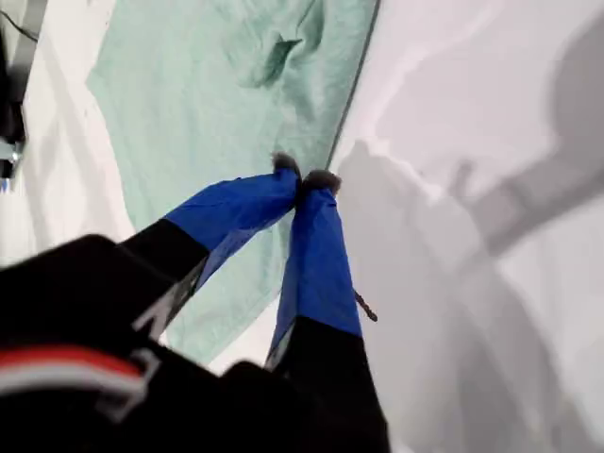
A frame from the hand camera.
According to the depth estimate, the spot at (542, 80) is 16.3 cm from the camera.
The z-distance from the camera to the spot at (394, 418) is 20.3 cm.
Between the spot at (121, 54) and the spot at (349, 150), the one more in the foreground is the spot at (349, 150).
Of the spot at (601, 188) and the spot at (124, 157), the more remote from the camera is the spot at (124, 157).
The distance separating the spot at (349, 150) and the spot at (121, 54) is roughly 24.8 cm.
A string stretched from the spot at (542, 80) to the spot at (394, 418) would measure 14.7 cm.
